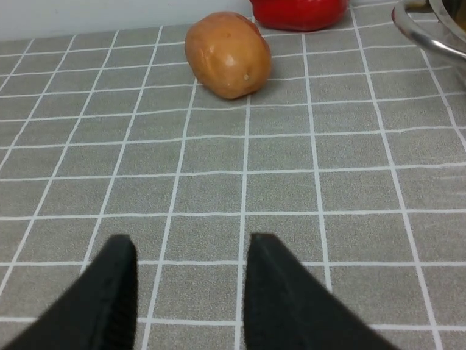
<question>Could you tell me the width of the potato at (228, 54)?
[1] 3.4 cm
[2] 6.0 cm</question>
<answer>[2] 6.0 cm</answer>
